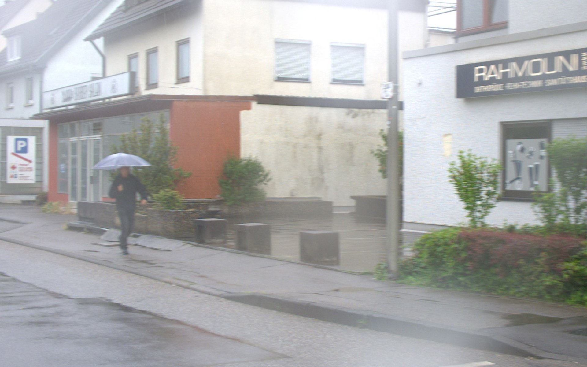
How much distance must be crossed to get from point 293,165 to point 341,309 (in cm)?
1788

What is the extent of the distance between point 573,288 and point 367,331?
90.7 inches

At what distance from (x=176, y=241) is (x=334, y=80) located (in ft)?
45.2

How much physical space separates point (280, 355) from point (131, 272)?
7284 millimetres

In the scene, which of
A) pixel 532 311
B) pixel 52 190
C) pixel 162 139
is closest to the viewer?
pixel 532 311

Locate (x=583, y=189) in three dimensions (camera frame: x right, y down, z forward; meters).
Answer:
(3.85, 0.13, 13.83)

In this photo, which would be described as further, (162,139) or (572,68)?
(162,139)

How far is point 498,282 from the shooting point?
37.8ft

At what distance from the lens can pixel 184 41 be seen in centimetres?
3228

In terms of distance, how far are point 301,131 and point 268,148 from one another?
1.09 m

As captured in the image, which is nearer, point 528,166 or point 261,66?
point 528,166

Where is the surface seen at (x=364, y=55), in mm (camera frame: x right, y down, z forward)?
(2281, -3840, 32581)

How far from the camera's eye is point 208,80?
30566 mm

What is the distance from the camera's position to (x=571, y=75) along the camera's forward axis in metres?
16.7

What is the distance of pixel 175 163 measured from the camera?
77.4ft

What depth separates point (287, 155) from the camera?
28.0 m

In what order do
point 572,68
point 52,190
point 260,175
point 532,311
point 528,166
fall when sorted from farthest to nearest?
1. point 52,190
2. point 260,175
3. point 528,166
4. point 572,68
5. point 532,311

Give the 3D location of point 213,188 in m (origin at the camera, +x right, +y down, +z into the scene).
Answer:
(-2.01, 0.22, 27.11)

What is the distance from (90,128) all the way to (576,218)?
76.1 feet

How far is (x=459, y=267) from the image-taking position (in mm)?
11912

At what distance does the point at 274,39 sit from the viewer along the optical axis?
102 ft

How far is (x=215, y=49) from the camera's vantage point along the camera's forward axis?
30299 millimetres

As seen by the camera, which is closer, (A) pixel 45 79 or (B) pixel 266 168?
(B) pixel 266 168
